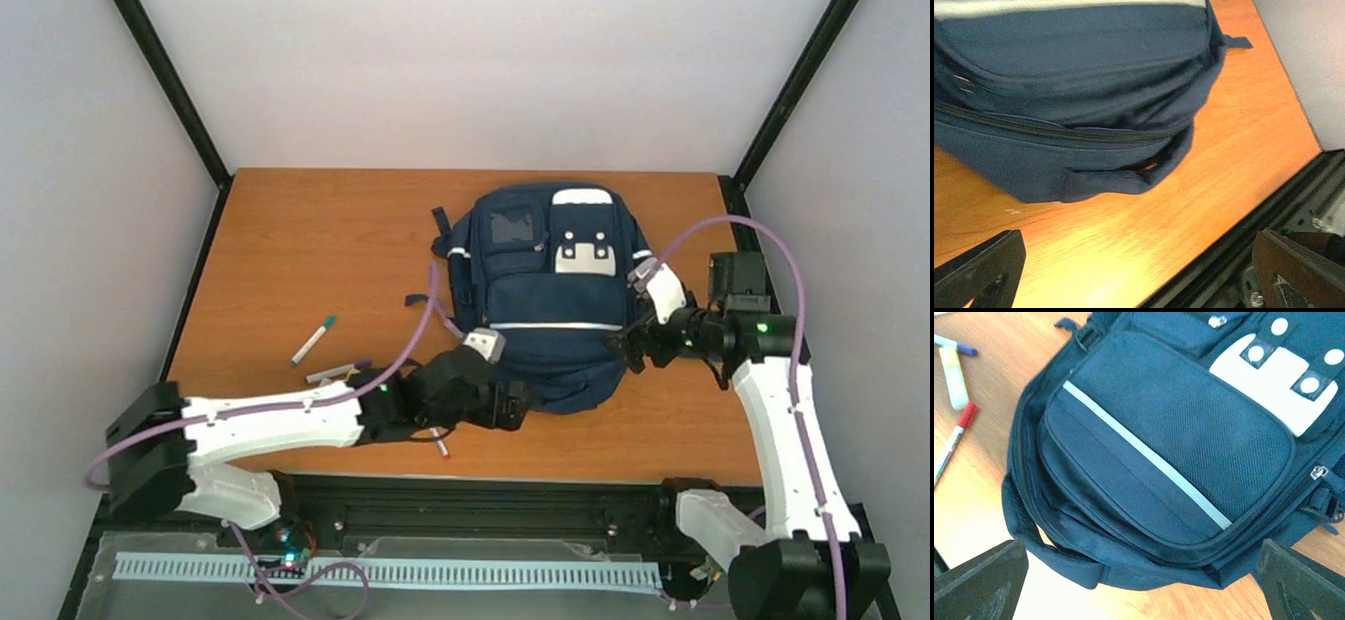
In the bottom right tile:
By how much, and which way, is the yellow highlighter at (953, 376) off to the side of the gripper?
28.9 cm to the left
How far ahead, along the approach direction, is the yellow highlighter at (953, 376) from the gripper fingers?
approximately 32.1 cm
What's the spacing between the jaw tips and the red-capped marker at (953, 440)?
approximately 36.8 cm
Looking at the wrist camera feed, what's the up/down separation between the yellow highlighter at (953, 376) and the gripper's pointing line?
2.9 cm up
